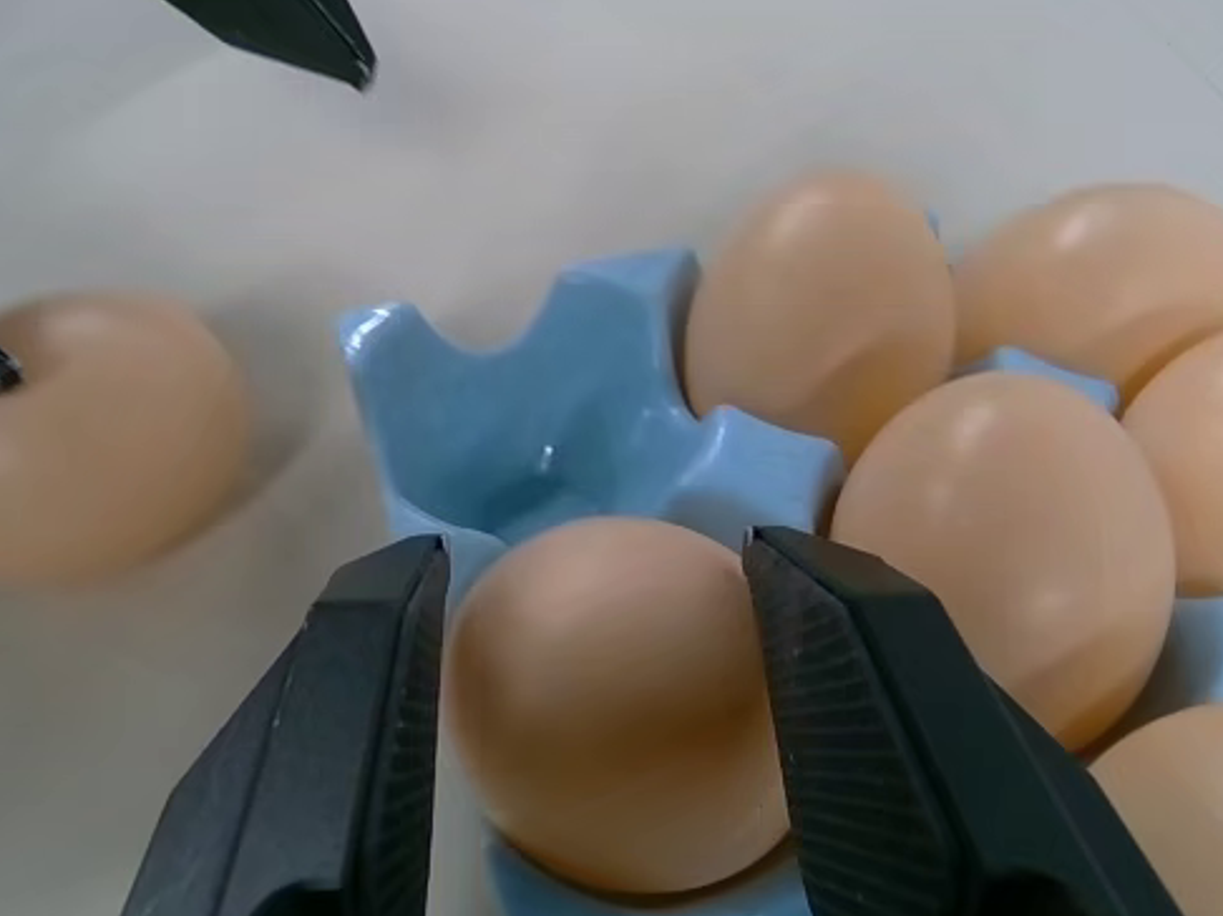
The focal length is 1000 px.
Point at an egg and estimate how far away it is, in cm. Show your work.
Position in the image: (607, 718)
Edges: (576, 521), (637, 891)
Span in pixels = √((637 − 576)² + (891 − 521)²) = 375 px
True span ≈ 3.6 cm
Depth = focal length × true span ÷ span in pixels = 1000 × 3.6 ÷ 375 = 9.6 cm
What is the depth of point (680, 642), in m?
0.093
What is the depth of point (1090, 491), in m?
0.107
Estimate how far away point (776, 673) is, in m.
0.090
